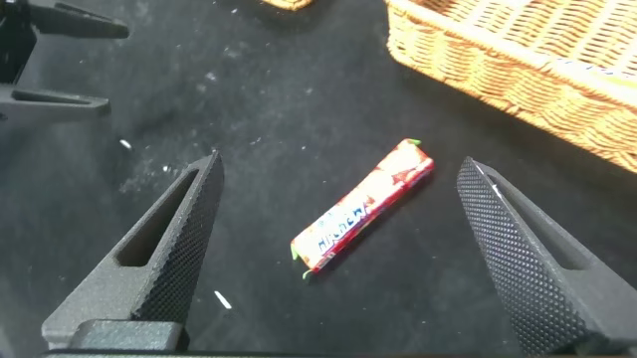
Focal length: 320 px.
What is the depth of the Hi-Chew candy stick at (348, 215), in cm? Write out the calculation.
Physical size: about 12.5 cm
Opposite edges: (302, 257), (421, 151)
Size in pixels = sqrt((421 - 302)^2 + (257 - 151)^2) = 159 px
Distance from the camera = focal length * physical size / size in pixels = 320 * 12.5 / 159 = 25.2 cm
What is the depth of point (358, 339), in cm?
24.1
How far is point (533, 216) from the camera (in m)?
0.09
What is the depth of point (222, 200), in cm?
31.0
